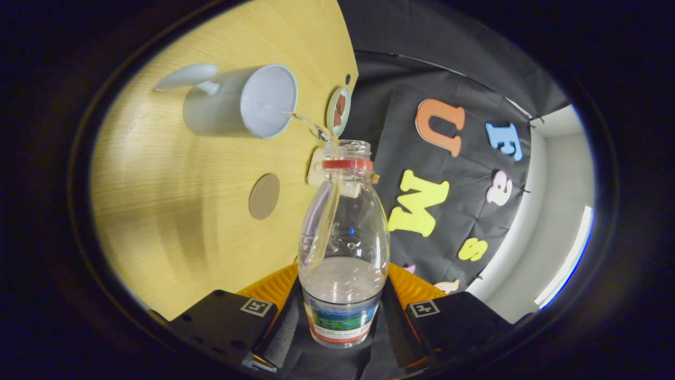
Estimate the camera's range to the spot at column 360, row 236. 9.7 cm.
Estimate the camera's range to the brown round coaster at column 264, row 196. 36.4 cm.
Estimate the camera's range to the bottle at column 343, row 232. 9.6 cm.
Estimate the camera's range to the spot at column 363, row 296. 9.2 cm.
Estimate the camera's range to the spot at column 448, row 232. 87.2 cm.
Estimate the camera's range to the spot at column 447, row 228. 86.6 cm.
